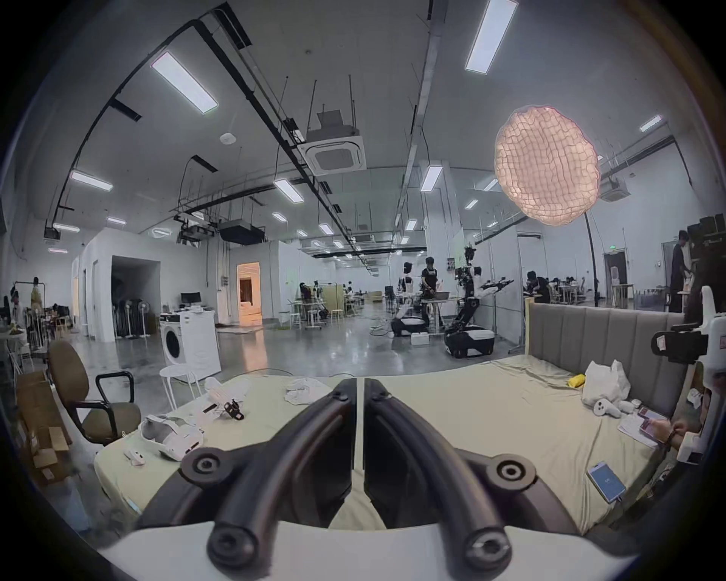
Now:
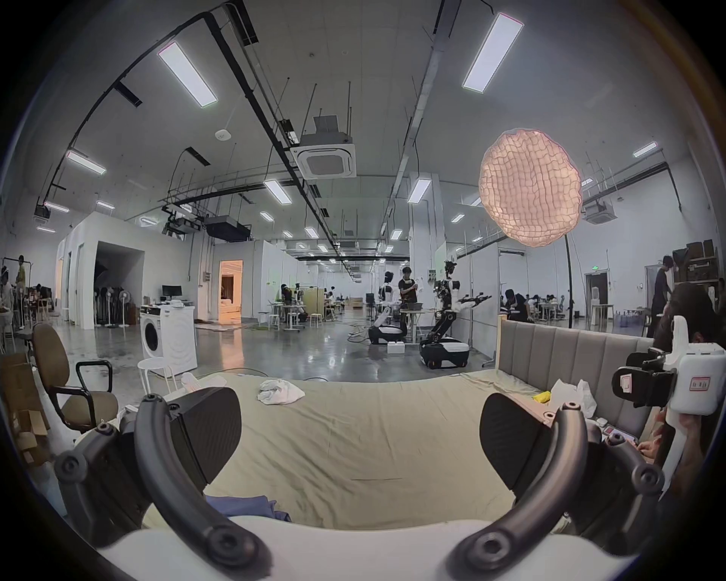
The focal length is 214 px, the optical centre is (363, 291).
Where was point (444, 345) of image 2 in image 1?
[469, 333]
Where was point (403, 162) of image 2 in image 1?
[412, 151]
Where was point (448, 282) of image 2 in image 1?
[469, 268]
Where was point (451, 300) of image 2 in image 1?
[473, 286]
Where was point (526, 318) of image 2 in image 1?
[550, 301]
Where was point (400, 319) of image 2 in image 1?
[421, 310]
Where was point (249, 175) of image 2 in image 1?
[258, 177]
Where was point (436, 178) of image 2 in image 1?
[447, 165]
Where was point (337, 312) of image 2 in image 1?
[357, 307]
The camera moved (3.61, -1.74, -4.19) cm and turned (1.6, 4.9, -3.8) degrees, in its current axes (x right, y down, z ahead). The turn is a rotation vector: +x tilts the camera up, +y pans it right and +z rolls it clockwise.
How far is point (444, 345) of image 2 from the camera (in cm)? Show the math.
Match in image 1: (469, 333)
Lens distortion: too large to triangulate
Estimated depth ≈ 279.6 cm
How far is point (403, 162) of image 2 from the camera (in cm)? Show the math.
Match in image 1: (412, 151)
Lens distortion: too large to triangulate
Estimated depth ≈ 453.8 cm
